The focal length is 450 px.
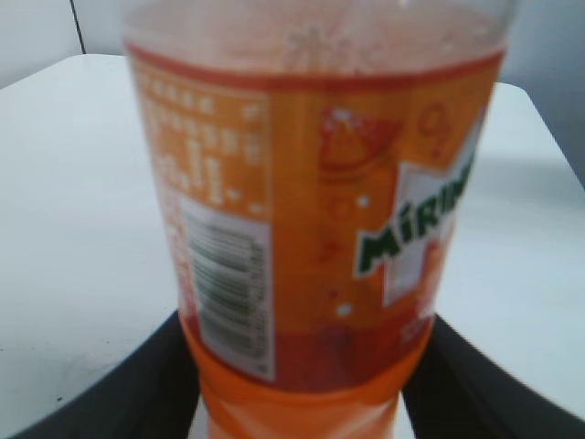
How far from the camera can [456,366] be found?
0.086 metres

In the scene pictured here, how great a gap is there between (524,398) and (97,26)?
727 millimetres

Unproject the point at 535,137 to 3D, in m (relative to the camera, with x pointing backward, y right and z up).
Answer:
(-0.407, 0.218, 0.060)

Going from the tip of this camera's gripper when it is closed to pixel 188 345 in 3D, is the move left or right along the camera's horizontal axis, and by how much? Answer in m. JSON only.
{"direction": "left", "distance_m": 0.026}

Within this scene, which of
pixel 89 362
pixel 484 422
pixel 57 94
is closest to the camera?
pixel 484 422

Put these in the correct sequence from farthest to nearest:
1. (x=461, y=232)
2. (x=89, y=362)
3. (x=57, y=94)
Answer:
(x=57, y=94) → (x=461, y=232) → (x=89, y=362)

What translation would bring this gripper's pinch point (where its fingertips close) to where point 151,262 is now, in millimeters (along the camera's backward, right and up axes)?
(-150, -87, 1)

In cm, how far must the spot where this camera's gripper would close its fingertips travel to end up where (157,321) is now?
13.5

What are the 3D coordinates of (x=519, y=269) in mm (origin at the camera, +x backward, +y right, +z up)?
(-264, 132, -38)

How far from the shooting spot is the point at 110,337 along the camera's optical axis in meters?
0.223

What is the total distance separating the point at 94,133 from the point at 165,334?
36.5 centimetres

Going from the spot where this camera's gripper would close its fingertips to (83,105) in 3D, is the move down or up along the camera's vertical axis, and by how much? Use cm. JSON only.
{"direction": "up", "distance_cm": 13.9}

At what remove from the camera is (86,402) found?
7.6 centimetres

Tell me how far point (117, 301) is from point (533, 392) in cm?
21.4

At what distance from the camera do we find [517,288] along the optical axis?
0.251 meters

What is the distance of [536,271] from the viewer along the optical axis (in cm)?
26.3

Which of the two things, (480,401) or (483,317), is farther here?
(483,317)

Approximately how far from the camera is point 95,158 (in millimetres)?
378

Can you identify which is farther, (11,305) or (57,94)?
(57,94)

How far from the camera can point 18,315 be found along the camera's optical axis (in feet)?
0.766

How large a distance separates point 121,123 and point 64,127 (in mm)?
51

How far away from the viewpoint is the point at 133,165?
370mm

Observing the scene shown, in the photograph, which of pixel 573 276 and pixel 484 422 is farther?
pixel 573 276

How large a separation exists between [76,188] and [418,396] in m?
0.307

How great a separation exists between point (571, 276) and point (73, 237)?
0.988 ft

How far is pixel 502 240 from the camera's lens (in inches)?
11.24

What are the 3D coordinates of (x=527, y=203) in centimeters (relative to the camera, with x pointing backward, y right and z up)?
(-32.1, 16.6, 0.1)
